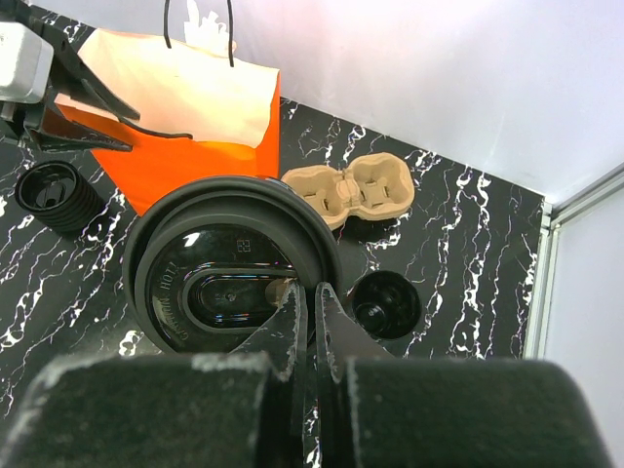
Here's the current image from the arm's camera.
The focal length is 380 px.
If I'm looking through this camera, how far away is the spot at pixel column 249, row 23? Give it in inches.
About 24.8 in

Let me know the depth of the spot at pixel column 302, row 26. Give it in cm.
About 60.0 cm

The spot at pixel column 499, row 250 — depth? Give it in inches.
About 26.4 in

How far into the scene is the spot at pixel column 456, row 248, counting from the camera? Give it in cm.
About 66.3 cm

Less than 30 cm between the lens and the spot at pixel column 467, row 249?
No

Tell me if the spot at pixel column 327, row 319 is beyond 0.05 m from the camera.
Yes

